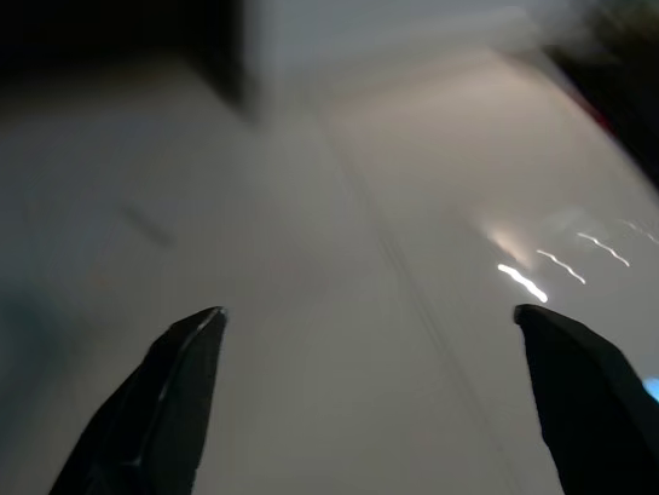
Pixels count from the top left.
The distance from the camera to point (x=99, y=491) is 65 millimetres.
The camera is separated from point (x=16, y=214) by 838 millimetres.
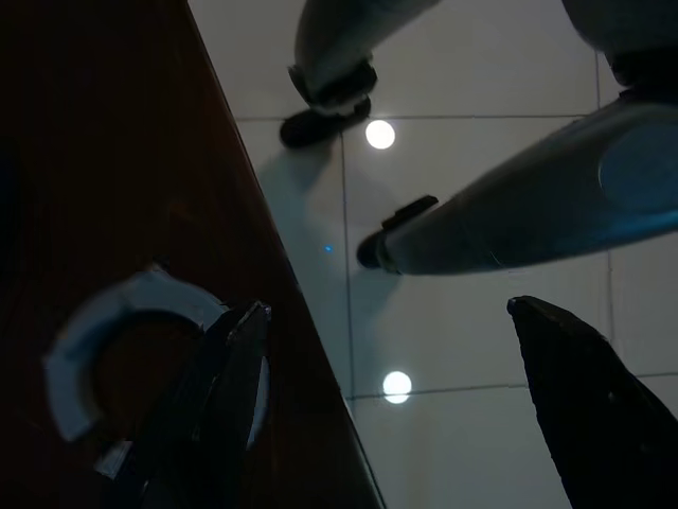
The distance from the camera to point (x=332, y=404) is 152 millimetres.
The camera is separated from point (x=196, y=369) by 78 millimetres.
